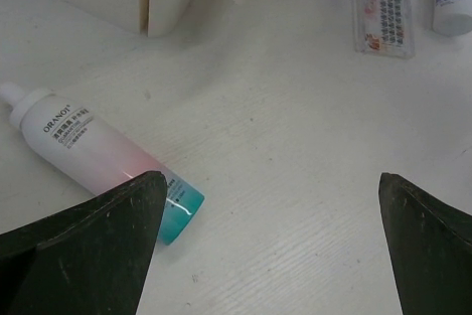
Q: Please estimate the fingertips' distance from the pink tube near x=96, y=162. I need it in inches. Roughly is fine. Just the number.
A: 6
